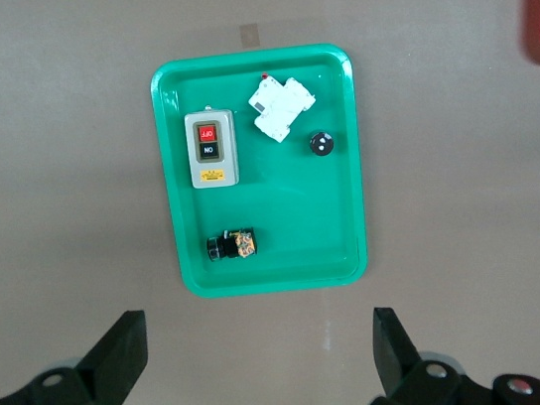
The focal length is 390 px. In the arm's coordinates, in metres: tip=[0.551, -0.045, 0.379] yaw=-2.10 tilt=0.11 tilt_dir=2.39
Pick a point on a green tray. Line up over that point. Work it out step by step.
Green tray: at (299, 197)
Going straight down, the gripper lands at: (285, 162)
Offset right in the image ≈ 0.019 m
Offset up in the image ≈ -0.051 m
Image right, in the arm's axes = (cos(yaw), sin(yaw)) = (cos(-2.10), sin(-2.10)) = (-0.505, -0.863)
Image up, in the arm's axes = (-sin(yaw), cos(yaw)) = (0.863, -0.505)
Move = offset right × image right + offset up × image up = 0.019 × (-0.505, -0.863) + (-0.051) × (0.863, -0.505) = (-0.054, 0.009) m
Goal = tip + move = (0.551, -0.045) + (-0.054, 0.009) = (0.497, -0.036) m
Length of the move = √((-0.054)² + 0.009²) = 0.055 m
Lined up already (within 0.02 m)? 0.055 ≥ 0.02, so no
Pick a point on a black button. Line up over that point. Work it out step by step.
Black button: at (208, 151)
Going straight down, the gripper lands at: (285, 162)
Offset right in the image ≈ -0.094 m
Offset up in the image ≈ 0.025 m
Image right, in the arm's axes = (cos(yaw), sin(yaw)) = (cos(-2.10), sin(-2.10)) = (-0.505, -0.863)
Image up, in the arm's axes = (-sin(yaw), cos(yaw)) = (0.863, -0.505)
Move = offset right × image right + offset up × image up = -0.094 × (-0.505, -0.863) + 0.025 × (0.863, -0.505) = (0.069, 0.068) m
Goal = tip + move = (0.551, -0.045) + (0.069, 0.068) = (0.620, 0.023) m
Length of the move = √(0.069² + 0.068²) = 0.097 m
Lined up already (within 0.02 m)? 0.097 ≥ 0.02, so no
